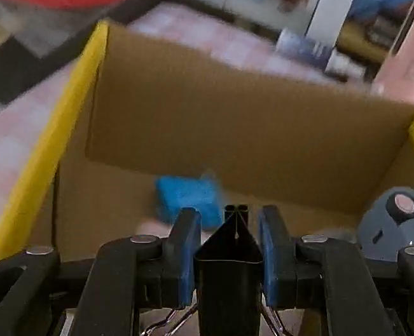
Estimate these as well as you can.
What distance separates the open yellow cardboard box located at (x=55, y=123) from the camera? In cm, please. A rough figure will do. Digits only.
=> 21
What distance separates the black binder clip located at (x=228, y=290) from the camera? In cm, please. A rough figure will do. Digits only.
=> 11
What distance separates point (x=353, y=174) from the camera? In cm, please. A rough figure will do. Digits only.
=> 35
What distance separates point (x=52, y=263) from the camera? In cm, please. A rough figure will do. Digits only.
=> 9
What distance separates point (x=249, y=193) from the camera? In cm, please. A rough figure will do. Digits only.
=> 37
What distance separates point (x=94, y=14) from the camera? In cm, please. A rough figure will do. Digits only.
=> 45
